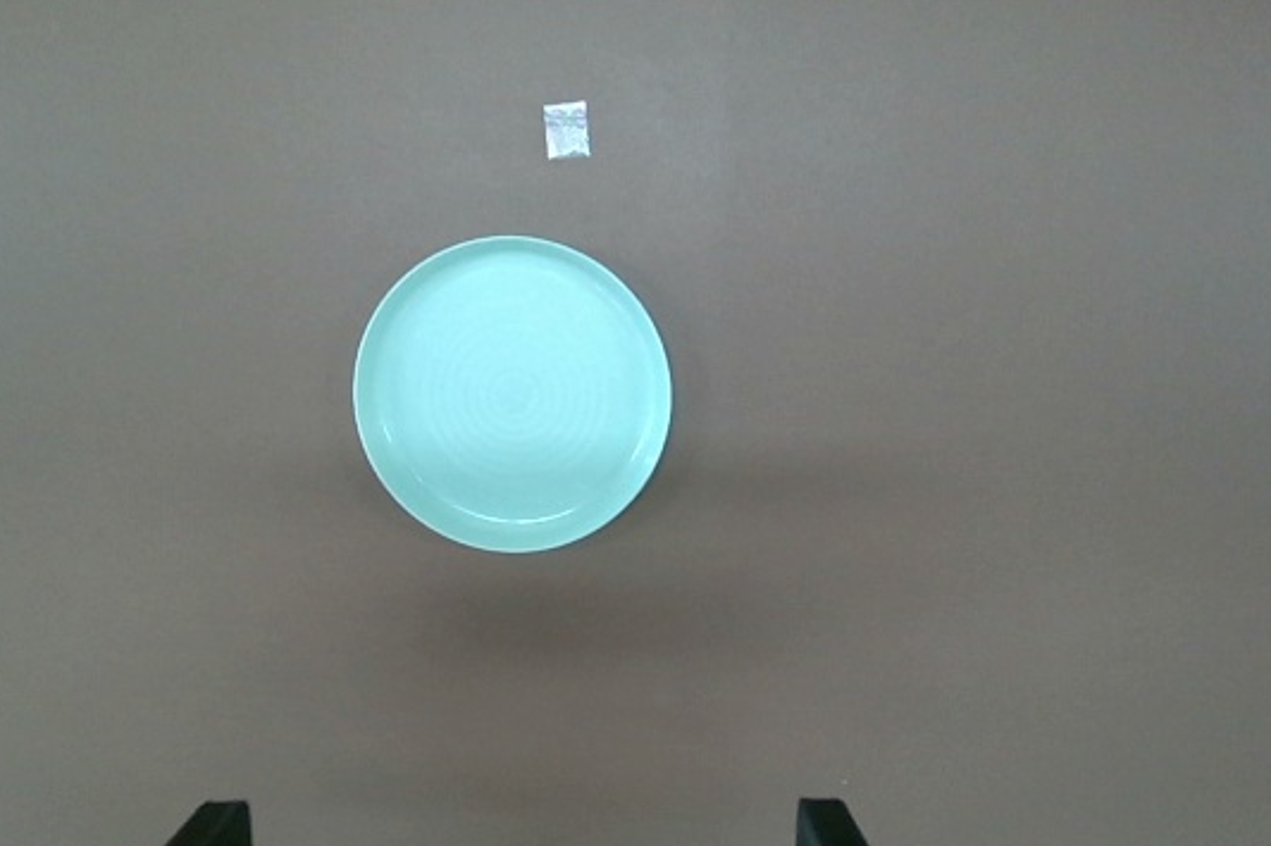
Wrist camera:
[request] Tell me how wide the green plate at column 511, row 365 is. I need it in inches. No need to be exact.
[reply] About 7 inches
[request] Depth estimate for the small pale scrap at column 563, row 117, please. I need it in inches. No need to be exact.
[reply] About 20 inches
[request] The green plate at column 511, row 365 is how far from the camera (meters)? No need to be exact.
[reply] About 0.54 meters
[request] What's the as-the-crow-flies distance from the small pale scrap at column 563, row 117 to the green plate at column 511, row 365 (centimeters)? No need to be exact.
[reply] About 14 centimeters
